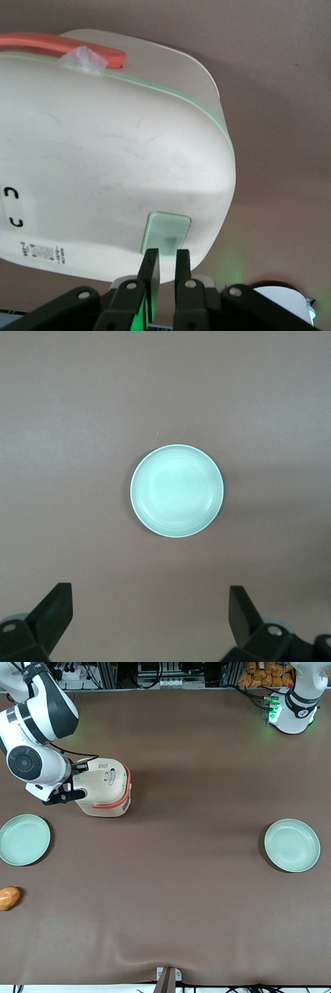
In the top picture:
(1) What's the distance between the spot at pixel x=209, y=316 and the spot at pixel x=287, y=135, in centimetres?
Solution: 28.8 cm
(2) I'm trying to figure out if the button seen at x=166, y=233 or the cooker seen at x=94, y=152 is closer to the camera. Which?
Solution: the cooker
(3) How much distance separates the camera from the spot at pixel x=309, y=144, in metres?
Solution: 0.321 m
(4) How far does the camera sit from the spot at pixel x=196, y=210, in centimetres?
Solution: 15.6 cm
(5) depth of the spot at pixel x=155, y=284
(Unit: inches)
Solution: 5.3 in
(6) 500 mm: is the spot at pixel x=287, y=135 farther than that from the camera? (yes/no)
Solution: no
